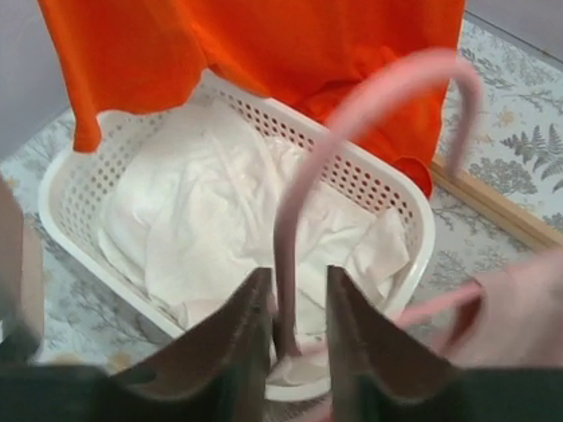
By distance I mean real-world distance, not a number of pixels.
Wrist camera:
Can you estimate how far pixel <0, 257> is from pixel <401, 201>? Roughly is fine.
That's roughly 0.44 m.
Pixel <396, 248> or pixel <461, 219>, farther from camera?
That's pixel <461, 219>.
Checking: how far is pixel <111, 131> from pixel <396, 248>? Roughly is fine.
0.32 m
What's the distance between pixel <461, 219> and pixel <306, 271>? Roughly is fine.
It's about 0.18 m.
